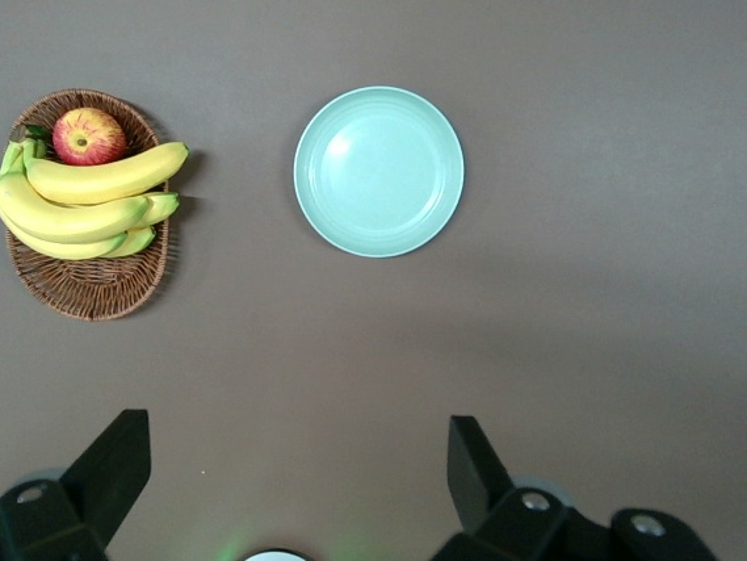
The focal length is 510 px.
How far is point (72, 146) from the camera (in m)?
0.561
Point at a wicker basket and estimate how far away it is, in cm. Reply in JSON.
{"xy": [95, 288], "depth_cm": 65.4}
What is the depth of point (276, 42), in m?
0.602
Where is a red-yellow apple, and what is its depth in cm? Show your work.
Position in the image: (88, 137)
Opposite edges: (89, 108), (89, 164)
Size in pixels = 164 - 108 = 56 px
True size ≈ 6.2 cm
Depth = focal length × true size / size in pixels = 510 × 6.2 / 56 = 56.5 cm
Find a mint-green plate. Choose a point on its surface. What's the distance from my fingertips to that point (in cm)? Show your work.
Where the fingertips would meet: pixel (299, 443), depth ≈ 16.4 cm
Mint-green plate: pixel (377, 157), depth ≈ 61.2 cm
Ahead = object depth - fingertip depth = 61.2 - 16.4 = 44.8 cm
Right of the fingertips ≈ 6.6 cm
Down from the fingertips ≈ -17.5 cm
Straight-line distance = √(ahead² + right² + down²) = √(44.8² + 6.6² + (-17.5)²) = 48.5 cm
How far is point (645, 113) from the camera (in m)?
0.592
